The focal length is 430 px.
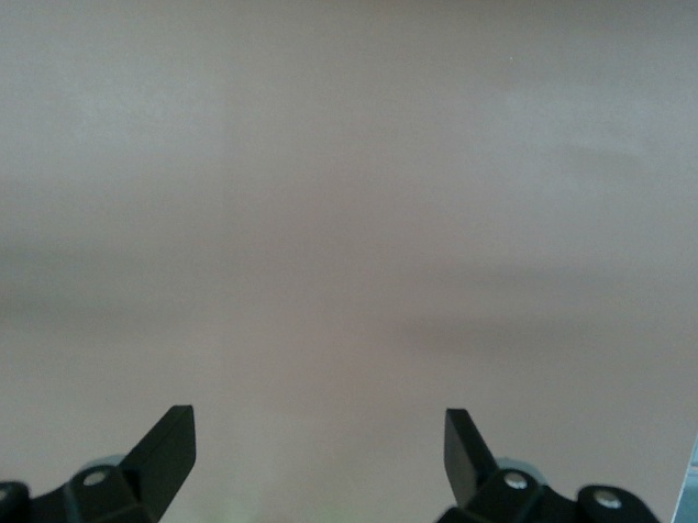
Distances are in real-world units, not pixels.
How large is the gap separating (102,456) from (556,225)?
2.439 feet

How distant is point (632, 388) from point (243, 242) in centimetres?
63.0

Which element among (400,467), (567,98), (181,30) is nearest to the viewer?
(181,30)

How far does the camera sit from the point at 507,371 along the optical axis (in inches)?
24.99

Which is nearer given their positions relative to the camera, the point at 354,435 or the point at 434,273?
the point at 434,273

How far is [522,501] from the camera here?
0.317 ft

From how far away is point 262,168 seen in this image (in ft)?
1.810

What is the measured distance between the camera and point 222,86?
52.7 centimetres

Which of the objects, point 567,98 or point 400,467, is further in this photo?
point 400,467

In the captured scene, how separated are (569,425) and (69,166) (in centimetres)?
80.9

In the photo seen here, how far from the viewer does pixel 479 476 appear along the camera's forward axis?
0.113m

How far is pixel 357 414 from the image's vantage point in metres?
0.638

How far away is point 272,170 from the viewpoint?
553 millimetres

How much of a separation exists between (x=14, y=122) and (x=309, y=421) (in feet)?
1.817

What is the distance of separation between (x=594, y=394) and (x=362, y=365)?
1.205 ft

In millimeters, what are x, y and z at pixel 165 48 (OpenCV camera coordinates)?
(-223, -258, 515)

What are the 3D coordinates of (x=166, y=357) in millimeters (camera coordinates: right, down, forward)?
(-259, 137, 602)

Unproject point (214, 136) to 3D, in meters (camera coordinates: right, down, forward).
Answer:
(-0.170, -0.158, 0.540)

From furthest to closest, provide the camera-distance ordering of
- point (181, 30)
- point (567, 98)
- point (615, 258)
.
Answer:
point (615, 258) → point (567, 98) → point (181, 30)

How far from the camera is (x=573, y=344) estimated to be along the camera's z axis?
0.631m

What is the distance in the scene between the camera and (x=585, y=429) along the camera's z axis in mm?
664

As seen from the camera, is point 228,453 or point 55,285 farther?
point 228,453

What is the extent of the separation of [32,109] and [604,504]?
66.5cm
